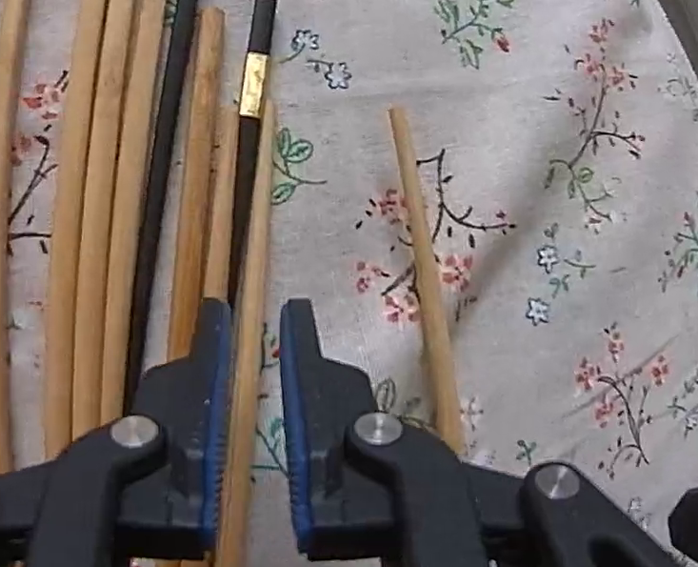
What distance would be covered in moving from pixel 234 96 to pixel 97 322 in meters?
0.07

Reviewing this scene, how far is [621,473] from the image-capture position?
19.8 cm

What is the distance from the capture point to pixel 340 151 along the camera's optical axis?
0.552 feet

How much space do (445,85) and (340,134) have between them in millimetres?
43

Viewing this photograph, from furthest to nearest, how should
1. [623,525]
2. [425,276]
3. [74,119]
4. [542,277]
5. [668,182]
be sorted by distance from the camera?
1. [668,182]
2. [542,277]
3. [425,276]
4. [74,119]
5. [623,525]

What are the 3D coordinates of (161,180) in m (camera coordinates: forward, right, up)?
(0.149, -0.050, 0.027)

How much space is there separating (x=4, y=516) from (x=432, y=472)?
5.7 cm

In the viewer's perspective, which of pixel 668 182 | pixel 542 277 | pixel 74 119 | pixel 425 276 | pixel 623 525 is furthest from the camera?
pixel 668 182

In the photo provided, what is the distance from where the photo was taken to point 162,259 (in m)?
0.15

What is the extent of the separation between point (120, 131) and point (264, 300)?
0.06 meters

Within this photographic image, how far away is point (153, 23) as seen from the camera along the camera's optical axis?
0.480 ft

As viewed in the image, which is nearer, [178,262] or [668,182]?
[178,262]

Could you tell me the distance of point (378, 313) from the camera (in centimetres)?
16.8

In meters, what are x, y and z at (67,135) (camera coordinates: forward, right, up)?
(0.137, -0.074, 0.037)

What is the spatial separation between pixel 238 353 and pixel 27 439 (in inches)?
2.42

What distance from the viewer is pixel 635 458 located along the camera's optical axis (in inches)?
7.93

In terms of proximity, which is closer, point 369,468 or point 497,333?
point 369,468

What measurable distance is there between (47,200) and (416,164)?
0.11 metres

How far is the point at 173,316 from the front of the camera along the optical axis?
147 mm

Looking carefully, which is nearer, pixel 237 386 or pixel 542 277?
pixel 237 386

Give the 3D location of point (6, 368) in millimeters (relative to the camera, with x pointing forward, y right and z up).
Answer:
(131, -85, -25)

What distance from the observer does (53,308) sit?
0.14 m

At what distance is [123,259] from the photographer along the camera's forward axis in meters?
0.14
